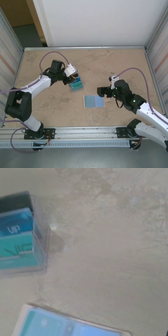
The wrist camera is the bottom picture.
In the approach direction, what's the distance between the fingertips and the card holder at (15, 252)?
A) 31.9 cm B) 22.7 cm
B) 22.7 cm
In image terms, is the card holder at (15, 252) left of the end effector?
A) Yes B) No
A) Yes
